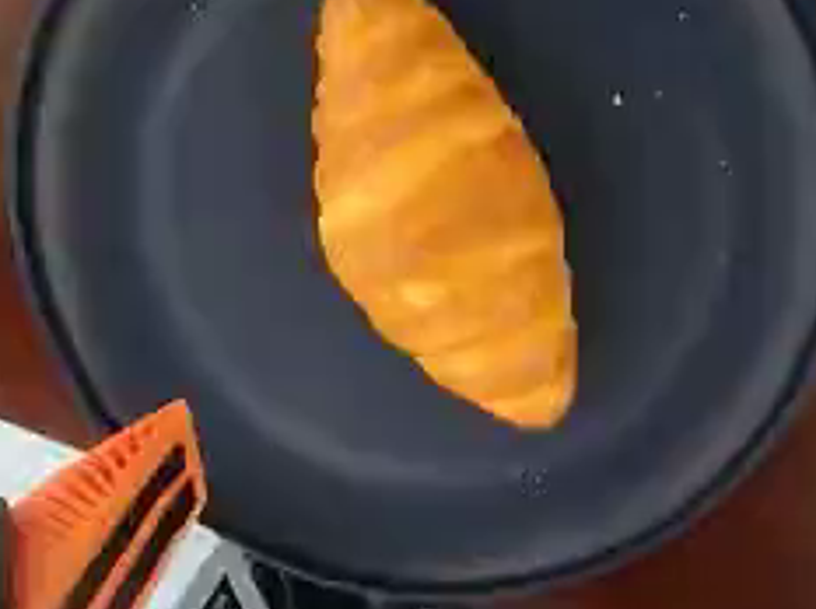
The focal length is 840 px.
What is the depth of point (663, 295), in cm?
26.4
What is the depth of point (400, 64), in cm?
22.3
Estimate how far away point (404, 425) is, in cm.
27.9
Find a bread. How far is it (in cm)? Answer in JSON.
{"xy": [436, 201], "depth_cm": 22.0}
